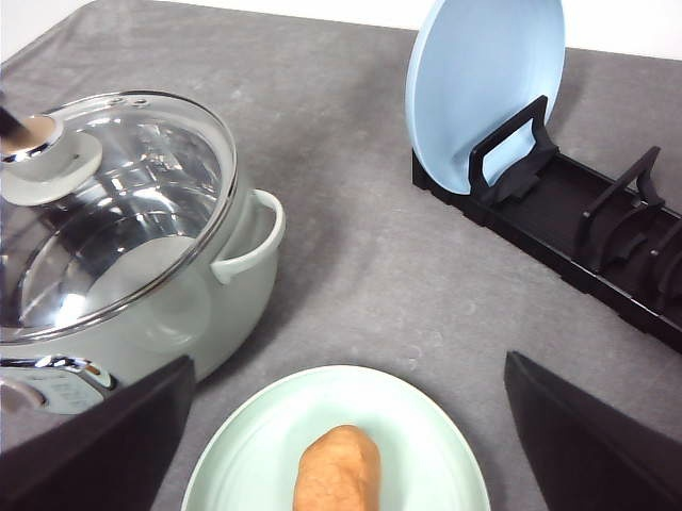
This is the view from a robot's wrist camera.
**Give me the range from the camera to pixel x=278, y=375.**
40.0 cm.

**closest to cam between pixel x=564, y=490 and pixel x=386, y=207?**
Pixel x=564, y=490.

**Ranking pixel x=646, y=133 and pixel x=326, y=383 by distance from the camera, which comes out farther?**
Pixel x=646, y=133.

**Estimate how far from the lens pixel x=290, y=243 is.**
48.4 cm.

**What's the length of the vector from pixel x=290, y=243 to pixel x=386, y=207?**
10.6 cm.

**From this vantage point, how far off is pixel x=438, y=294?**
42.9 cm.

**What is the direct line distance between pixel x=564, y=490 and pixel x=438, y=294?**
33.3 cm.

